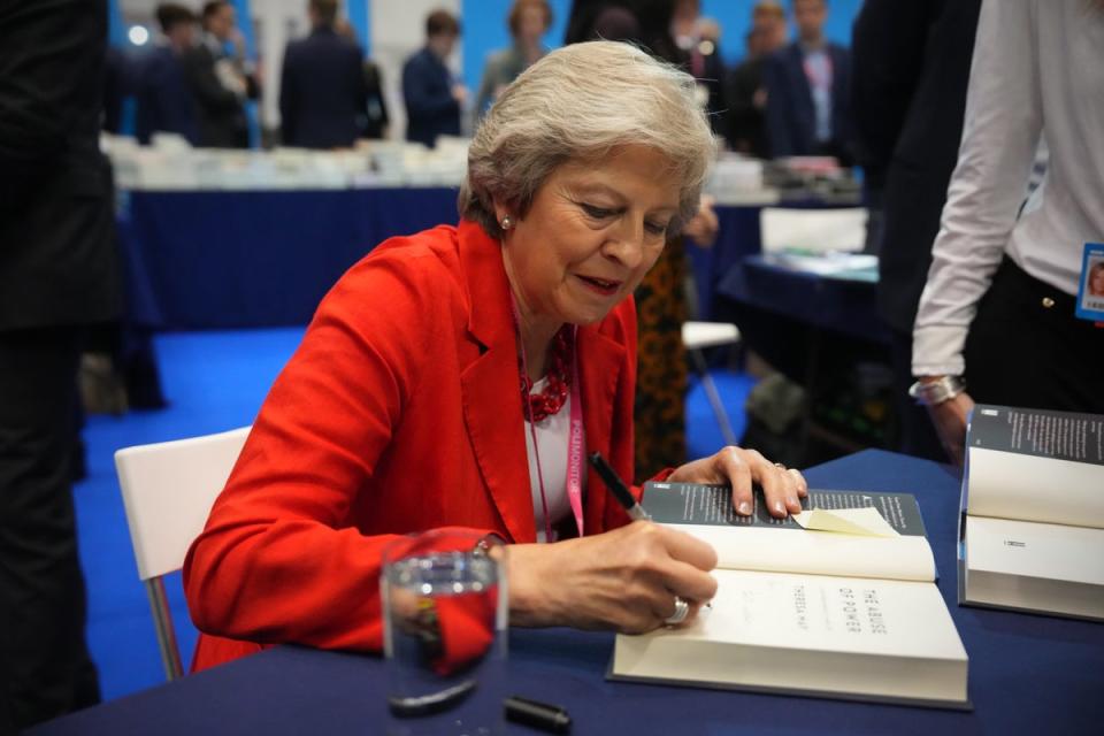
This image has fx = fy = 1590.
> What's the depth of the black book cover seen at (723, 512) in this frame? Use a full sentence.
The black book cover seen at (723, 512) is at a depth of 1.24 meters.
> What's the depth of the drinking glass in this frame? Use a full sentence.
The drinking glass is at a depth of 0.92 meters.
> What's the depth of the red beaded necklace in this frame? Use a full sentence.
The red beaded necklace is at a depth of 1.46 meters.
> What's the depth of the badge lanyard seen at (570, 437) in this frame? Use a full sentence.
The badge lanyard seen at (570, 437) is at a depth of 1.46 meters.
